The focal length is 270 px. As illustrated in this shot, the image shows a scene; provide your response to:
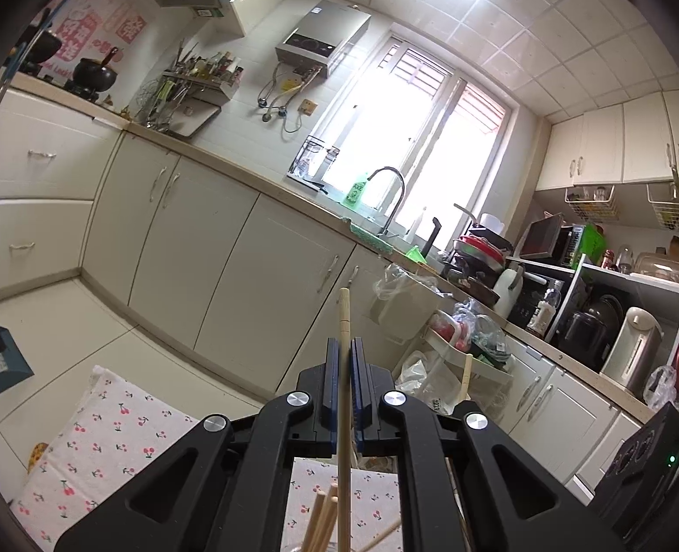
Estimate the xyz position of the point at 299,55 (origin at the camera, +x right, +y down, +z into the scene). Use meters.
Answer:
(-0.220, -1.206, 1.090)

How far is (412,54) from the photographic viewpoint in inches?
54.43

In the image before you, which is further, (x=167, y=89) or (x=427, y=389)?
(x=167, y=89)

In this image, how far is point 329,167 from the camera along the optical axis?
1453mm

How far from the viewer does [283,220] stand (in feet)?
2.86

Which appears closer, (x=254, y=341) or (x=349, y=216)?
(x=254, y=341)

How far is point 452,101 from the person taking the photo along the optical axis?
1.44 metres

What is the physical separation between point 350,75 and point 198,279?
4.644ft

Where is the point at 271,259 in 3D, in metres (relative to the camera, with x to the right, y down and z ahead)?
(-0.229, -0.058, 0.890)

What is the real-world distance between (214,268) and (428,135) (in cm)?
146.7

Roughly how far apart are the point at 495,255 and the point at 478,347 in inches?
24.53

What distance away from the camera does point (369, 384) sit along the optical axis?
8.9 centimetres

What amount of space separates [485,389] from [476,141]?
1561mm

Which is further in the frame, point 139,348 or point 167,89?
point 167,89

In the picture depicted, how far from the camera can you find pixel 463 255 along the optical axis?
125.0 centimetres

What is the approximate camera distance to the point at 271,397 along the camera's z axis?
39.18 inches

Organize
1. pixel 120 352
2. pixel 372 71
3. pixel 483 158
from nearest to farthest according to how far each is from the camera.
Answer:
pixel 120 352 < pixel 372 71 < pixel 483 158

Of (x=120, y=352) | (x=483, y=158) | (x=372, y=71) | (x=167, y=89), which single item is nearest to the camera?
(x=120, y=352)

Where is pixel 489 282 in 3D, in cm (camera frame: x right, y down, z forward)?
(73.9, 2.9, 117.3)

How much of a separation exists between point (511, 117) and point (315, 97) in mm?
1430

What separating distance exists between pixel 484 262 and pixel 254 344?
1092 mm

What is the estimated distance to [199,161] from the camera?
0.81 m

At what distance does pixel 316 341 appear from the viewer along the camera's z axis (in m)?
0.95
